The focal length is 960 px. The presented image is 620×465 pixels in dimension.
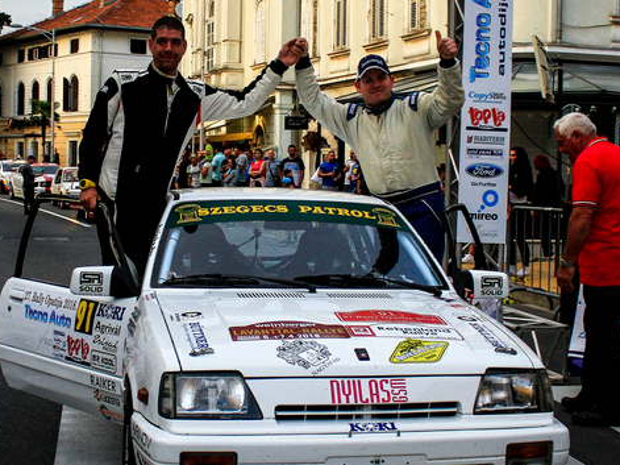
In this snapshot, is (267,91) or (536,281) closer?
(267,91)

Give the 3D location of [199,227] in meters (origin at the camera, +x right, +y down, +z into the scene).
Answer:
(-0.57, -0.03, 4.89)

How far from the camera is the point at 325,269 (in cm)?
484

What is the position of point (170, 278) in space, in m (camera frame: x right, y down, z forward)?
(-0.67, 0.22, 4.59)

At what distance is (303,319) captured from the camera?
4.09 metres

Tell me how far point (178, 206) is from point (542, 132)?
19.1 meters

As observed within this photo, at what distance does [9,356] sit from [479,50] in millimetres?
5670

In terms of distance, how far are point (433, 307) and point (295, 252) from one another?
2.61 feet

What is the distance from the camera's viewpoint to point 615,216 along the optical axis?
602 centimetres

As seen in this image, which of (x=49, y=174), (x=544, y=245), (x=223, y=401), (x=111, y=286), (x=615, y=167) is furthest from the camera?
(x=49, y=174)

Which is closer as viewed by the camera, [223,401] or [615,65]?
[223,401]

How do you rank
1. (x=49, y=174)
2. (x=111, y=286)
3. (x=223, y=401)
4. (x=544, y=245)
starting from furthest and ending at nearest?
(x=49, y=174)
(x=544, y=245)
(x=111, y=286)
(x=223, y=401)

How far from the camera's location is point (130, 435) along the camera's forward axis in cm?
393

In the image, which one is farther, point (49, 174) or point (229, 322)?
point (49, 174)

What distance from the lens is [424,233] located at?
6412mm

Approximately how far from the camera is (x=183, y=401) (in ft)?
11.7

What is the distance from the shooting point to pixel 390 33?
91.8ft

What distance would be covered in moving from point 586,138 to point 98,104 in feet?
10.1

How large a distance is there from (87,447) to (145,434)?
201 cm

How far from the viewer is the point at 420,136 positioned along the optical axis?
6.53 m

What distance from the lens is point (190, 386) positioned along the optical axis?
141 inches

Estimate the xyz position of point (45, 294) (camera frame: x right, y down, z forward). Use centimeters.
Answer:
(-146, 34, 524)

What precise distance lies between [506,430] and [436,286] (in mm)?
1244
